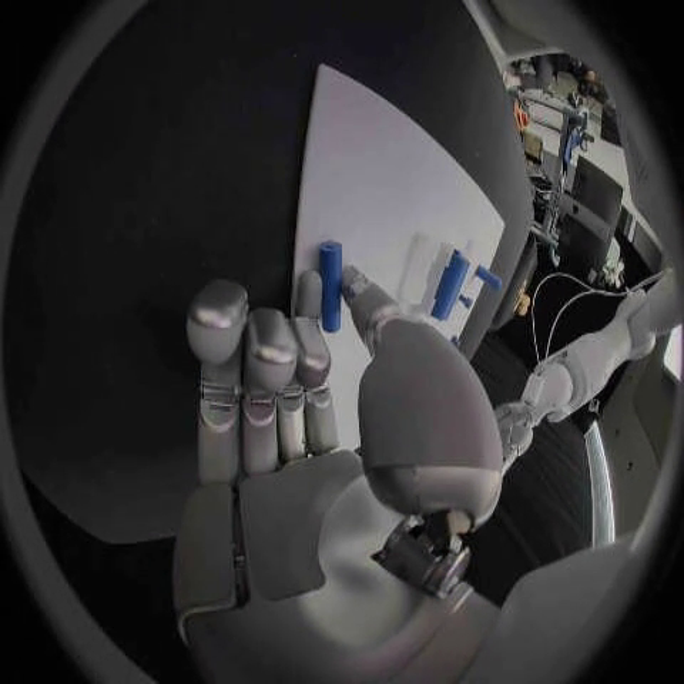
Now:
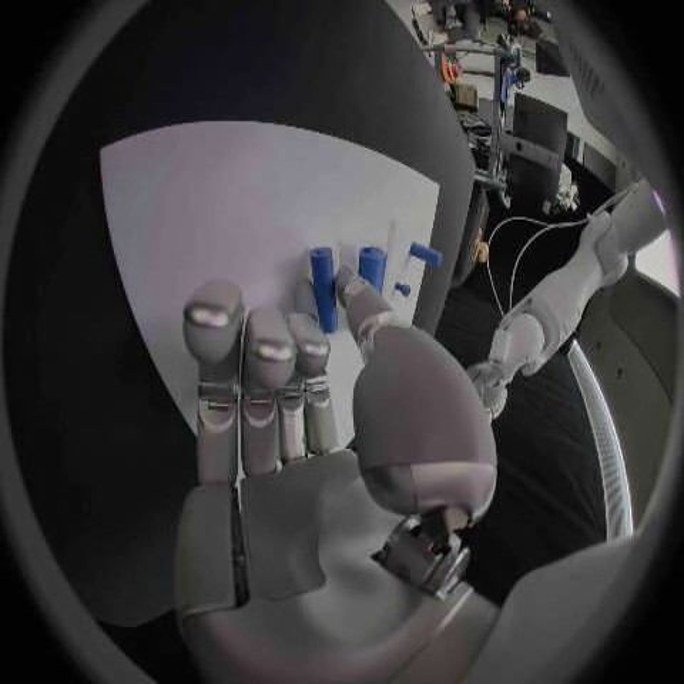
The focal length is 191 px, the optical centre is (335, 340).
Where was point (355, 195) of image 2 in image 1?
[455, 204]
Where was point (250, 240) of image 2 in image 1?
[391, 199]
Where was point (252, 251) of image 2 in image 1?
[390, 209]
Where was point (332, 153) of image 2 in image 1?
[449, 165]
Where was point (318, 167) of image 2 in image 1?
[439, 171]
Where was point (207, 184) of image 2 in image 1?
[378, 141]
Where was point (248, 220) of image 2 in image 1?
[394, 184]
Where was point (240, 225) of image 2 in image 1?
[389, 185]
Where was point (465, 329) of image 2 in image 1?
[494, 376]
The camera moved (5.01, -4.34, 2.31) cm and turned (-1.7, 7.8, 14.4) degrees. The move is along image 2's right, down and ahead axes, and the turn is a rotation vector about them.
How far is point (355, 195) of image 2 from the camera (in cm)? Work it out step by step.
Same point in image 1: (455, 204)
Lens distortion: too large to triangulate
Depth by eye ≈ 13.5 cm
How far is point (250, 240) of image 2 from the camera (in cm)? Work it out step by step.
Same point in image 1: (391, 199)
Lens distortion: too large to triangulate
Depth by eye ≈ 9.6 cm
